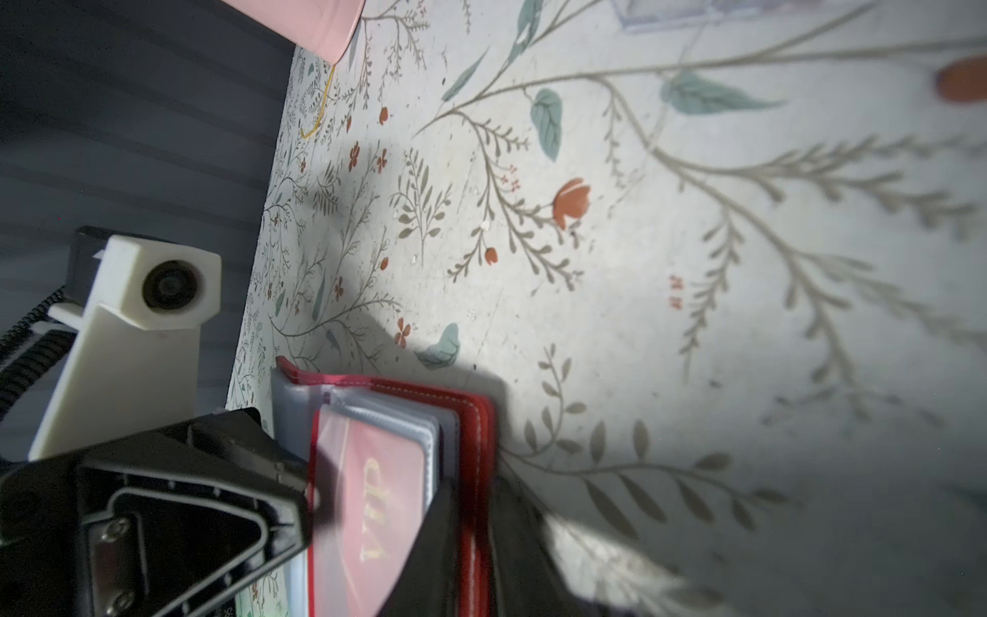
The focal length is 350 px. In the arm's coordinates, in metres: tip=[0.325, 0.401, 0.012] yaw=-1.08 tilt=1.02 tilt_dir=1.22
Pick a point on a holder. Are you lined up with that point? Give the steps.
Holder: pixel (477, 427)
Where the gripper would land if lowered vertically: (480, 500)
Offset right in the image: about 0.004 m
Offset up in the image: about 0.018 m
Image right, in the arm's axes = (cos(yaw), sin(yaw)) = (cos(-1.08), sin(-1.08)) = (0.471, -0.882)
Image up, in the arm's axes = (-sin(yaw), cos(yaw)) = (0.882, 0.471)
Move = offset right * image right + offset up * image up = 0.004 * (0.471, -0.882) + 0.018 * (0.882, 0.471) = (0.018, 0.005) m
Goal = tip + move = (0.325, 0.401) + (0.018, 0.005) = (0.343, 0.406) m
Distance to move = sqrt(0.018^2 + 0.005^2) = 0.019 m
Lined up (within 0.02 m)? 0.019 < 0.02, so yes
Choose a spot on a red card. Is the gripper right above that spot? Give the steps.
Red card: pixel (369, 497)
Where the gripper would land if lowered vertically: (480, 500)
Offset right in the image: about -0.027 m
Offset up in the image: about -0.002 m
Image right, in the arm's axes = (cos(yaw), sin(yaw)) = (cos(-1.08), sin(-1.08)) = (0.471, -0.882)
Image up, in the arm's axes = (-sin(yaw), cos(yaw)) = (0.882, 0.471)
Move = offset right * image right + offset up * image up = -0.027 * (0.471, -0.882) + (-0.002) * (0.882, 0.471) = (-0.014, 0.023) m
Goal = tip + move = (0.325, 0.401) + (-0.014, 0.023) = (0.311, 0.424) m
Distance to move = sqrt((-0.014)^2 + 0.023^2) = 0.027 m
Lined up (within 0.02 m)? 0.027 >= 0.02, so no
